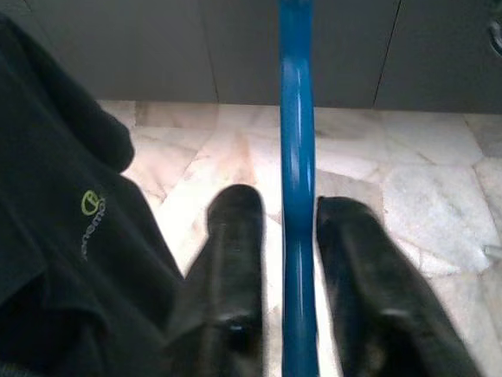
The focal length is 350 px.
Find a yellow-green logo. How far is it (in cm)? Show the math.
Position in the image: (91, 199)
Endpoints: (90, 190), (90, 215)
Size in the image = 215 - 190 = 25 px
Real size ≈ 2.1 cm
Distance from the camera = focal length * real size / size in the image = 350 * 2.1 / 25 = 29.4 cm
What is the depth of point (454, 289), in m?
0.805
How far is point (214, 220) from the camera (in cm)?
8.9
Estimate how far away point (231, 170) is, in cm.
106.6
